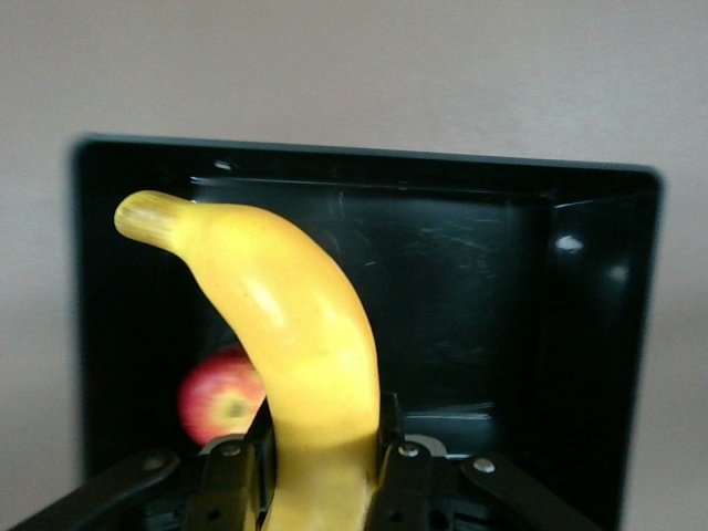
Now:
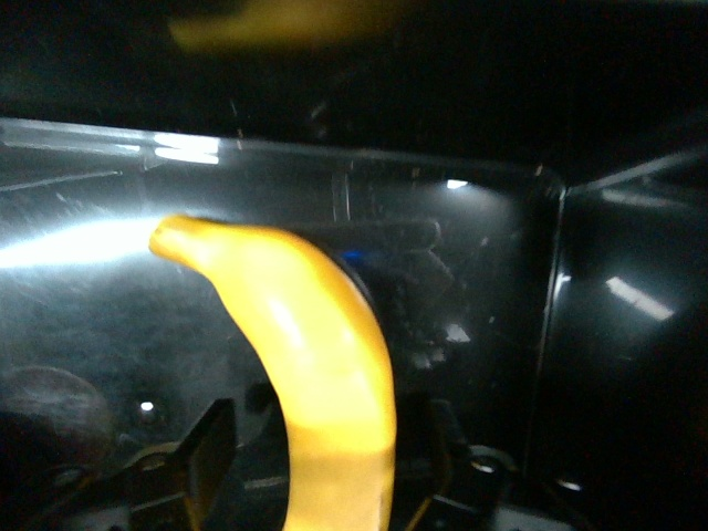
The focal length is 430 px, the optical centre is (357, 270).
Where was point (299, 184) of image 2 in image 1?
[437, 220]
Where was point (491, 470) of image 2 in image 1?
on the gripper
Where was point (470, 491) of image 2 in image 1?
on the gripper
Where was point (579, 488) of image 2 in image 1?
on the gripper
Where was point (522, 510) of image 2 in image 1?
on the gripper
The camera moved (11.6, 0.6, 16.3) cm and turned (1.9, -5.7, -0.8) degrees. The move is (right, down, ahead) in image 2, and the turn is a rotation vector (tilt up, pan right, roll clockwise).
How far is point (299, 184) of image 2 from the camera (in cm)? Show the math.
Match in image 1: (437, 220)
Lens distortion: small
Without the rotation = (437, 220) rotated by (-1.9, 5.7, 0.8) degrees = (483, 235)
Shift in x = 483 - 299 = 184 px
Pixels from centre = 483 - 357 = 126 px
Depth = (focal length · move right - pixels from centre · move ahead) / shift = (430 · 11.6 - 126 · 16.3) / 184 = (4988 - 2053.8) / 184 = 2934.2 / 184 = 15.9 cm
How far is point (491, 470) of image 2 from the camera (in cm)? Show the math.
Match in image 1: it moves with the camera, so can't triangulate
Estimated depth ≈ 10.9 cm
